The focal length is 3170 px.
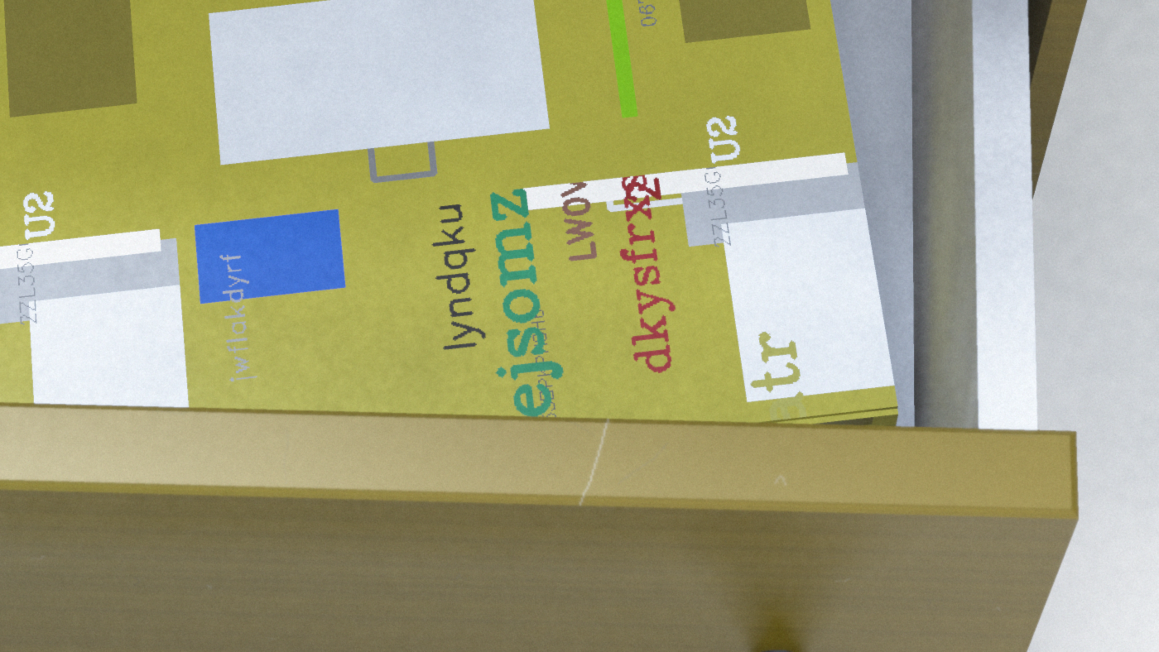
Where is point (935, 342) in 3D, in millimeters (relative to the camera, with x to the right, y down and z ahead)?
(57, 3, 508)

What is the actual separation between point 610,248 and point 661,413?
31 millimetres

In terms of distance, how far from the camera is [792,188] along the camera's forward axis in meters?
0.544

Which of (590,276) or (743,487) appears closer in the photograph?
(743,487)

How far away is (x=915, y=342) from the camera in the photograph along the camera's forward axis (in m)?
0.549

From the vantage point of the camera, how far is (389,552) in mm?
425

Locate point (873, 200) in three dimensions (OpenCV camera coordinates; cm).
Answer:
(5.2, -2.2, 56.3)

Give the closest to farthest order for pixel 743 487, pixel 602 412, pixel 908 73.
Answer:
pixel 743 487 < pixel 602 412 < pixel 908 73

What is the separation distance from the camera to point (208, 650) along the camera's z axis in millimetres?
470

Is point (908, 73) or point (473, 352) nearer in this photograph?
point (473, 352)

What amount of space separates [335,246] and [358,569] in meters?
0.119

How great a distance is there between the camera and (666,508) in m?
0.405

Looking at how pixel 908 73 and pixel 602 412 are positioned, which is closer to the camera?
pixel 602 412

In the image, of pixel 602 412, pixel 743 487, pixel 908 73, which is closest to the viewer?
pixel 743 487

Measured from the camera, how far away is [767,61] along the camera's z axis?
0.553 metres

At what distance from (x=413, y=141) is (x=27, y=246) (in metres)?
0.068

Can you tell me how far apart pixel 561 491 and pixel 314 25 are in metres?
0.175

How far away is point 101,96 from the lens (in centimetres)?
55.2

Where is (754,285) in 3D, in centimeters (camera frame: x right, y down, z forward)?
(3.0, -0.7, 53.7)

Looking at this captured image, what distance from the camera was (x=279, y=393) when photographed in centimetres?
53.0

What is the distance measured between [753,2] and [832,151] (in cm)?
3.2

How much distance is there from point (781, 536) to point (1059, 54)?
0.109 meters

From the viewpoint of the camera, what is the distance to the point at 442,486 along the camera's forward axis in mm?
405
